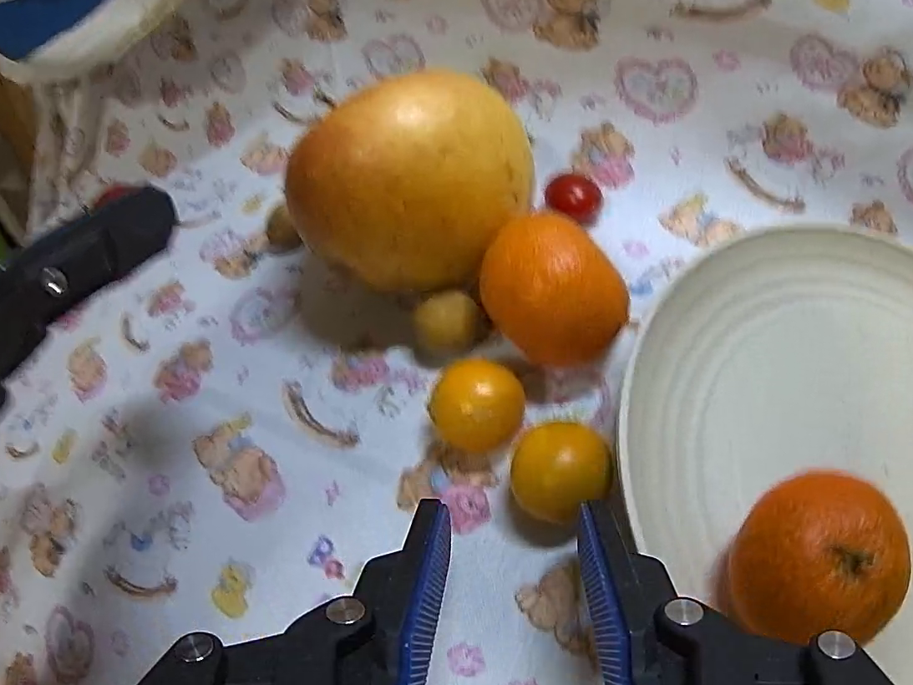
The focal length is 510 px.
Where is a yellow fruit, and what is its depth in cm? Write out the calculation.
Position in the image: (560, 472)
Edge pixels: (557, 524), (563, 420)
Apparent size = √((563 − 557)² + (524 − 420)²) = 104 px
True size ≈ 2.8 cm
Depth = focal length × true size ÷ apparent size = 510 × 2.8 ÷ 104 = 13.7 cm
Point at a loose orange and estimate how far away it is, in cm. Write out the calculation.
Position in the image: (554, 288)
Edge pixels: (496, 233), (608, 348)
Apparent size = √((608 − 496)² + (348 − 233)²) = 161 px
True size ≈ 4.9 cm
Depth = focal length × true size ÷ apparent size = 510 × 4.9 ÷ 161 = 15.5 cm
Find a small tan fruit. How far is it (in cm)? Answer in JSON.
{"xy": [445, 322], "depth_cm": 16.8}
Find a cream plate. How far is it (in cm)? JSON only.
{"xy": [682, 337], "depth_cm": 15.6}
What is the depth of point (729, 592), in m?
0.117
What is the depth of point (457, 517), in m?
0.150
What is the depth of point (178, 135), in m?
0.294
